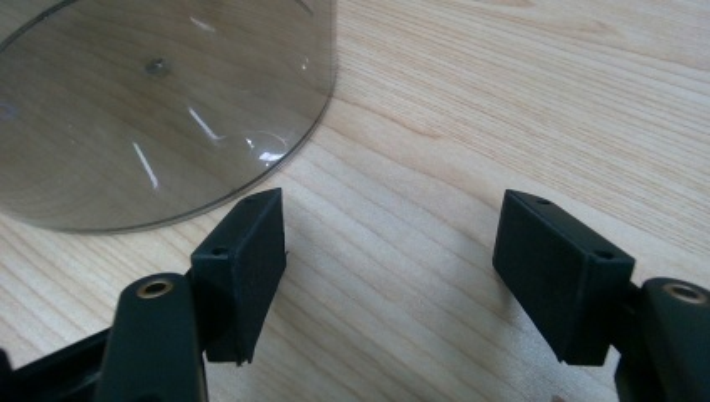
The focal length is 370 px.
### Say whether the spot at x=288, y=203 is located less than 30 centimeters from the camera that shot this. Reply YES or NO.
YES

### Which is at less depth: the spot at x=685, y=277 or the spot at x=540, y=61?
The spot at x=685, y=277.

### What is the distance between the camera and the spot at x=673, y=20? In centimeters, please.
Maybe 16.0 centimeters.

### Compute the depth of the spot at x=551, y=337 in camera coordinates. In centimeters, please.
Depth: 7.2 centimeters.

